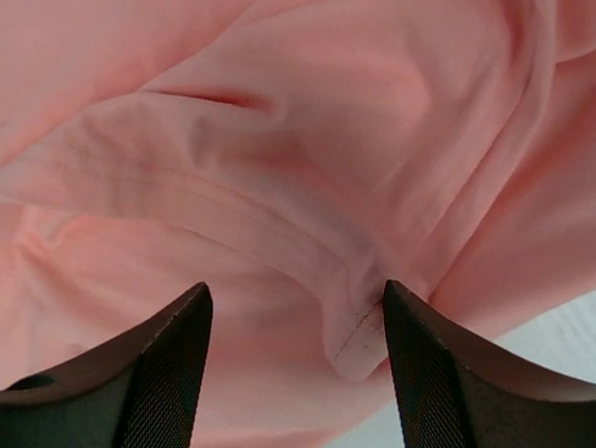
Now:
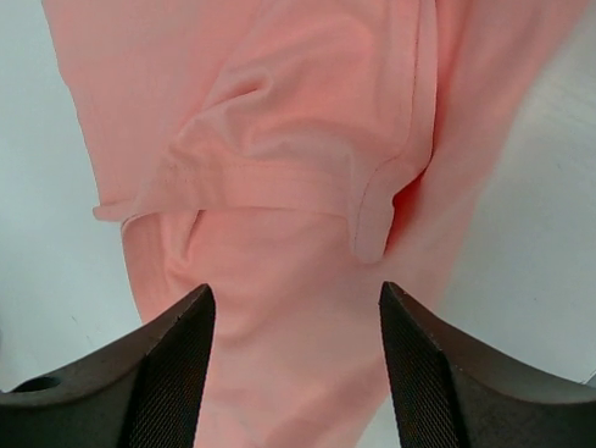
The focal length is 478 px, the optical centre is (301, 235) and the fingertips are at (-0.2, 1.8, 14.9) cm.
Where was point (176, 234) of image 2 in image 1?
[50, 214]
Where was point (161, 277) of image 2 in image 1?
[5, 250]
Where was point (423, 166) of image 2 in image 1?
[433, 288]
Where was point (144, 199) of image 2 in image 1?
[25, 183]
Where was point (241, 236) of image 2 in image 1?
[148, 247]
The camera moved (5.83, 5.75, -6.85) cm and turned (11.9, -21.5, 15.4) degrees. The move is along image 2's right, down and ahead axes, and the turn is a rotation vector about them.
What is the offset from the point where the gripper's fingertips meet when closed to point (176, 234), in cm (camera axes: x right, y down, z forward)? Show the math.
Same point in image 1: (50, 214)
Lens distortion: small
With the camera's turn undone = (50, 214) rotated by (-11.9, 21.5, -15.4) degrees = (260, 350)
Shift in y = 350 − 234 = 116 px
Pixels from centre = 350 − 235 = 115 px
Depth = (focal length × move down − pixels from centre × move ahead) / shift = (478 × 5.75 − 115 × (-6.85)) / 116 = (2748.5 − (-787.75)) / 116 = 3536.25 / 116 = 30.5 cm
Right of the camera = (x − centre x) × depth / focal length = (176 − 301) × 30.5 / 478 = -8.0 cm
Down from the camera = (y − centre y) × depth / focal length = (234 − 235) × 30.5 / 478 = -0.1 cm
Offset = (right, down, depth) − fingertips = (-8.0, -0.1, 30.5) − (-0.2, 1.8, 14.9) = (-7.8, -1.9, 15.6) cm
Between the fingers? no
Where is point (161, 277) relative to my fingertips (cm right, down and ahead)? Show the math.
Same point in image 1: (5, 250)
Lens distortion: small
With the camera's turn undone = (5, 250) rotated by (-11.9, 21.5, -15.4) degrees = (232, 391)
Shift in y = 391 − 277 = 114 px
Pixels from centre = 391 − 235 = 156 px
Depth = (focal length × move down − pixels from centre × move ahead) / shift = (478 × 5.75 − 156 × (-6.85)) / 114 = (2748.5 − (-1068.6)) / 114 = 3817.1 / 114 = 33.5 cm
Right of the camera = (x − centre x) × depth / focal length = (161 − 301) × 33.5 / 478 = -9.8 cm
Down from the camera = (y − centre y) × depth / focal length = (277 − 235) × 33.5 / 478 = 2.9 cm
Offset = (right, down, depth) − fingertips = (-9.8, 2.9, 33.5) − (-0.2, 1.8, 14.9) = (-9.6, 1.1, 18.6) cm
Between the fingers? no
